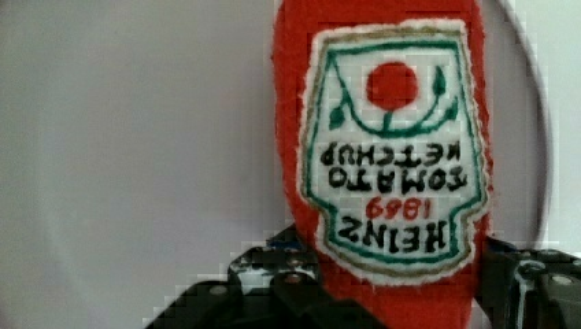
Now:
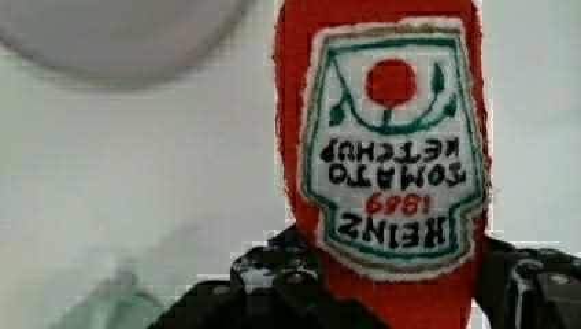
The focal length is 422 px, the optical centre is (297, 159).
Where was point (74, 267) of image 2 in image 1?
out of view
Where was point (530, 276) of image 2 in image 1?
on the gripper
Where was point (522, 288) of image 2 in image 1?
on the gripper
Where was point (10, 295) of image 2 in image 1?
out of view
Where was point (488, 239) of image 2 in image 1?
on the gripper
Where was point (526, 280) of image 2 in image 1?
on the gripper
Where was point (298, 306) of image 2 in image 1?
on the gripper
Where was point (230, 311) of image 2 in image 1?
on the gripper
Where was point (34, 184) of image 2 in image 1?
out of view
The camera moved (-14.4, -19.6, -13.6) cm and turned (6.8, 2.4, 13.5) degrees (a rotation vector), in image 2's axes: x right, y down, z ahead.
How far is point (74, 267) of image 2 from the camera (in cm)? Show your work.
Match in image 1: out of view, so can't triangulate
Depth by eye ≈ 31.2 cm
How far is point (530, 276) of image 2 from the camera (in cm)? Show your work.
Match in image 1: it moves with the camera, so can't triangulate
Depth by eye ≈ 11.6 cm
